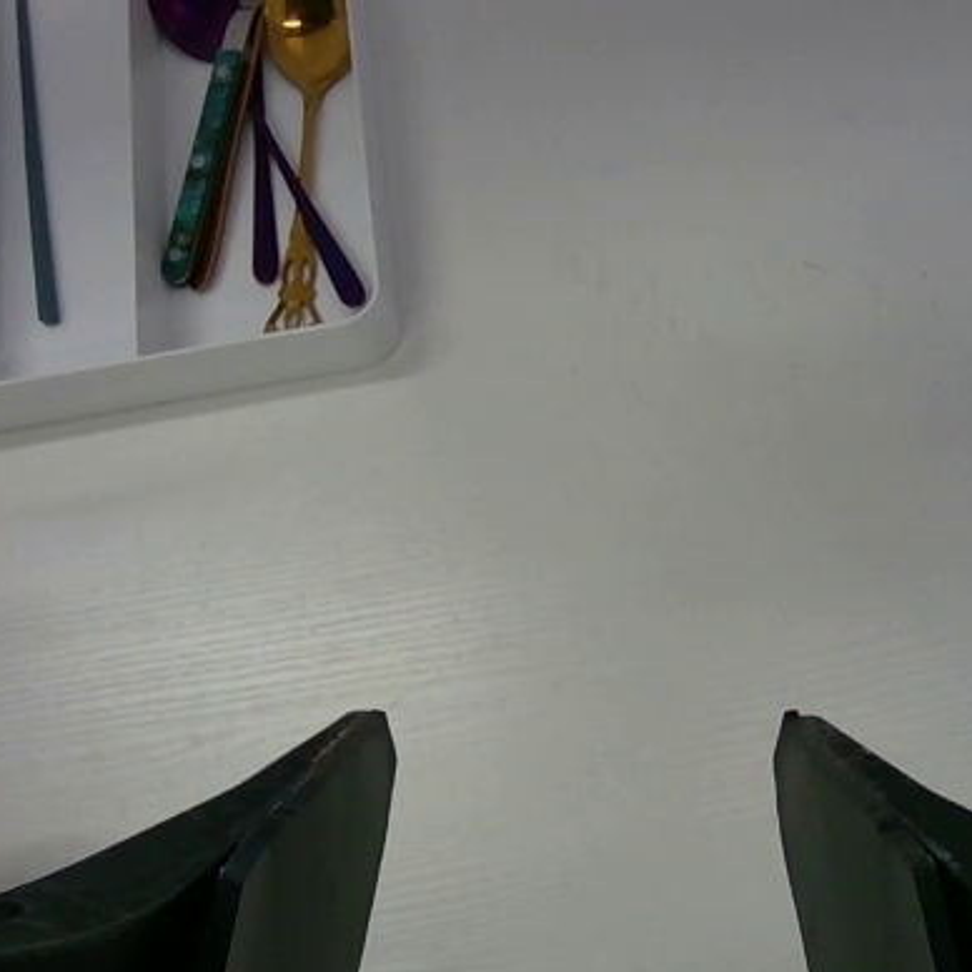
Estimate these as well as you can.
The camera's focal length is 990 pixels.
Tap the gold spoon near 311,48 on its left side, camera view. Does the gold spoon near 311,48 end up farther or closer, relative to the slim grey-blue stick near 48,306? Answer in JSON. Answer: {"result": "farther"}
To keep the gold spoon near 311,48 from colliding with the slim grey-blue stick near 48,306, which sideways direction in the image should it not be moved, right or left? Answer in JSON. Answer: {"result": "left"}
